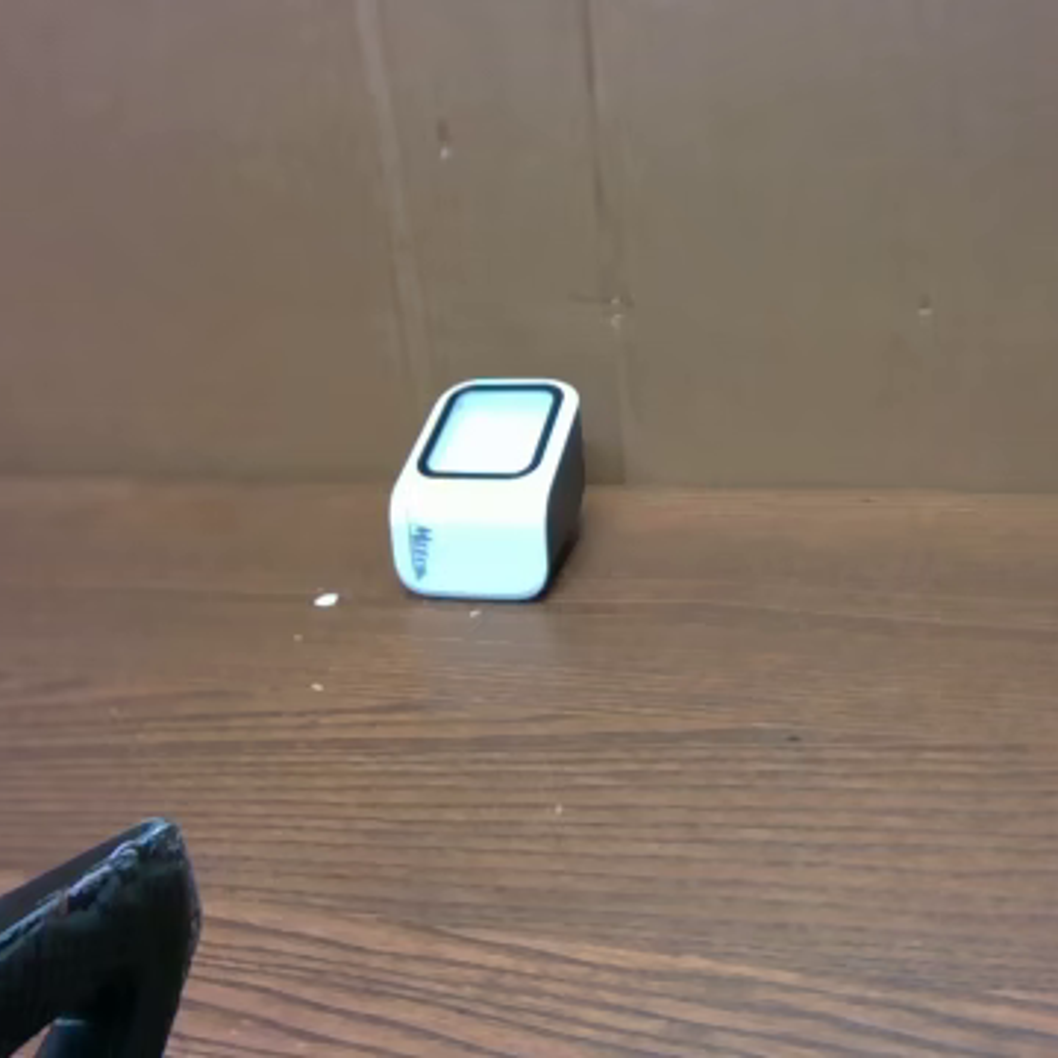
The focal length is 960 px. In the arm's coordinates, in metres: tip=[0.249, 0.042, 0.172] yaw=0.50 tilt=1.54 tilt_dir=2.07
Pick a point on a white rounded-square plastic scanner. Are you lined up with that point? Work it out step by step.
White rounded-square plastic scanner: at (492, 483)
Spot straight below the gripper: below the image
Error right in the image: about -0.097 m
Error up in the image: about 0.406 m
Image right, in the arm's axes = (cos(yaw), sin(yaw)) = (cos(0.50), sin(0.50)) = (0.878, 0.479)
Image up, in the arm's axes = (-sin(yaw), cos(yaw)) = (-0.479, 0.878)
Move = error right * image right + error up * image up = -0.097 * (0.878, 0.479) + 0.406 * (-0.479, 0.878) = (-0.280, 0.310) m
Goal = tip + move = (0.249, 0.042) + (-0.280, 0.310) = (-0.031, 0.352) m
Distance to move = sqrt((-0.280)^2 + 0.310^2) = 0.418 m
Lined up (within 0.02 m)? 0.418 >= 0.02, so no
